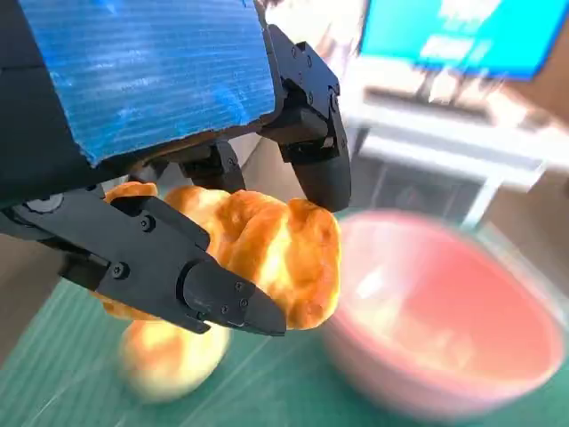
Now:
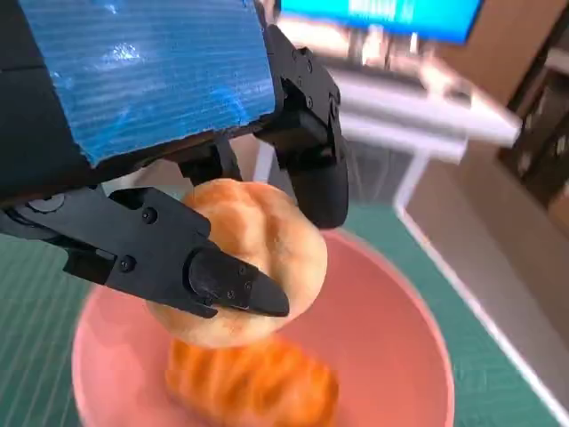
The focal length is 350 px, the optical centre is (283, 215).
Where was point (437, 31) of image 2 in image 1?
[508, 68]
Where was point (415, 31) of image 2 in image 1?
[486, 67]
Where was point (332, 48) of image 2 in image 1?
[401, 85]
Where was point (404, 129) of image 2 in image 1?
[474, 158]
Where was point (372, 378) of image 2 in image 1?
[484, 341]
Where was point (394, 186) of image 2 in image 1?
[461, 212]
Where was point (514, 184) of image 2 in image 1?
out of view
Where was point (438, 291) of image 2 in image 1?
hidden
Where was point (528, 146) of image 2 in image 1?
out of view
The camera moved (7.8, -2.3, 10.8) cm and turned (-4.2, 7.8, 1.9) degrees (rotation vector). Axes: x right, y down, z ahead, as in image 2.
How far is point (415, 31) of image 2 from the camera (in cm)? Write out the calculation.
Same point in image 1: (486, 67)
Lens distortion: small
With the camera's turn undone = (486, 67) rotated by (4.2, -7.8, -1.9) degrees = (427, 41)
Shift in x = 427 − 415 = 12 px
Pixels from centre = 427 − 283 = 144 px
Depth = (focal length × move right − pixels from centre × move ahead) / shift = (350 × 7.8 − 144 × 10.8) / 12 = (2730 − 1555.2) / 12 = 1174.8 / 12 = 97.9 cm
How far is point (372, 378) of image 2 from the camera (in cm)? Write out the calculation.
Same point in image 1: (484, 341)
Lens distortion: small
With the camera's turn undone = (484, 341) rotated by (4.2, -7.8, -1.9) degrees = (425, 300)
Shift in y = 300 − 378 = -78 px
Pixels from centre = 300 − 215 = 85 px
Depth = (focal length × move down − pixels from centre × move ahead) / shift = (350 × (-2.3) − 85 × 10.8) / (-78) = (-805 − 918) / (-78) = -1723 / (-78) = 22.1 cm
